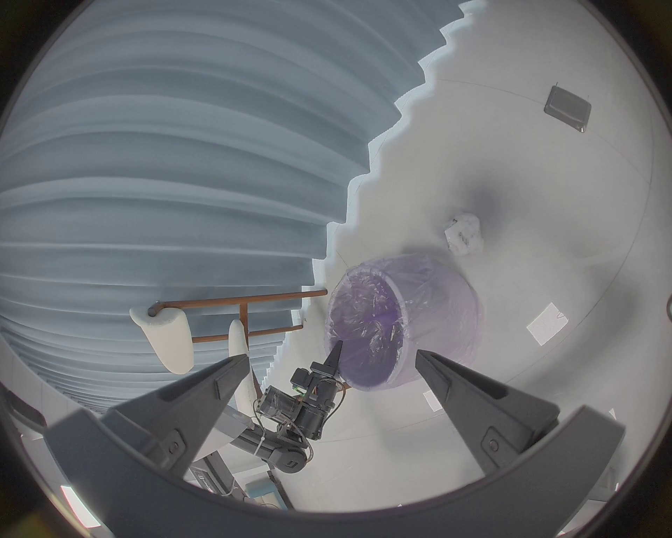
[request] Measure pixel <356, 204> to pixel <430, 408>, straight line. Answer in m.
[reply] Roughly 0.758 m
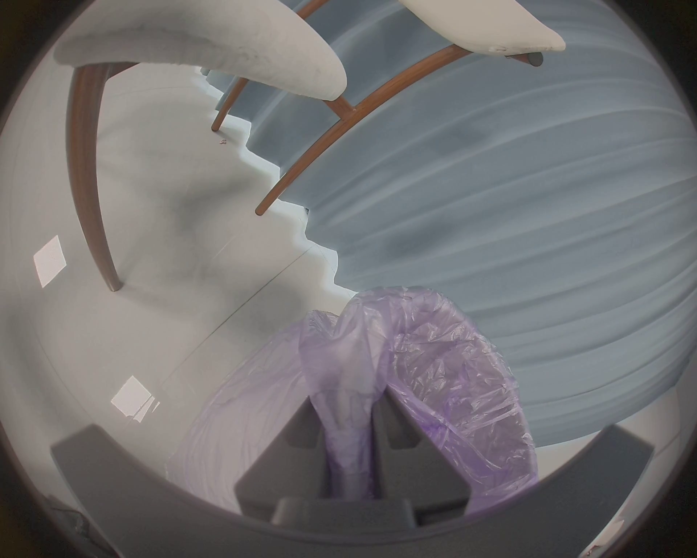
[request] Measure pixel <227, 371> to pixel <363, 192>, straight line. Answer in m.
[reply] Roughly 0.557 m
